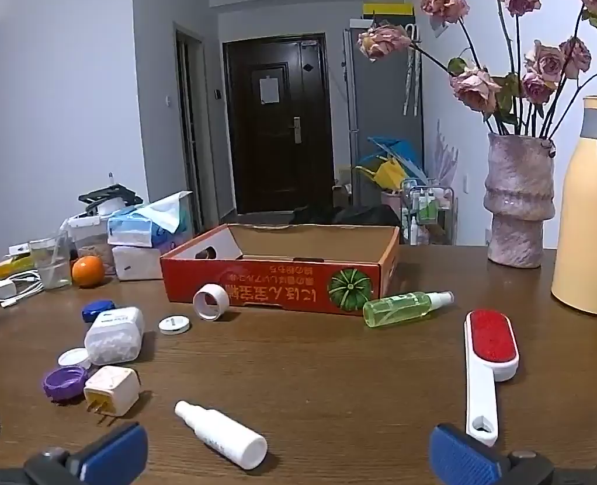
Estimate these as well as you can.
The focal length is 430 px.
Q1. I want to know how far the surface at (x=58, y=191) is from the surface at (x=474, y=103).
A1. About 3.16 m

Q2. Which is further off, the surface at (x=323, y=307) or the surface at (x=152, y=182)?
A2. The surface at (x=152, y=182)

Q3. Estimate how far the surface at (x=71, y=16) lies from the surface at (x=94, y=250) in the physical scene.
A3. About 2.84 m

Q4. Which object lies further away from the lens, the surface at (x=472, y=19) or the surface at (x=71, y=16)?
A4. The surface at (x=71, y=16)

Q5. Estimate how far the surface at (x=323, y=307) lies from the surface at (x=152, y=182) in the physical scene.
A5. About 2.75 m

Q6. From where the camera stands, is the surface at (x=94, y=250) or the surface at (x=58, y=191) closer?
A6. The surface at (x=94, y=250)

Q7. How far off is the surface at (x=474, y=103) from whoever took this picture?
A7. About 0.58 m

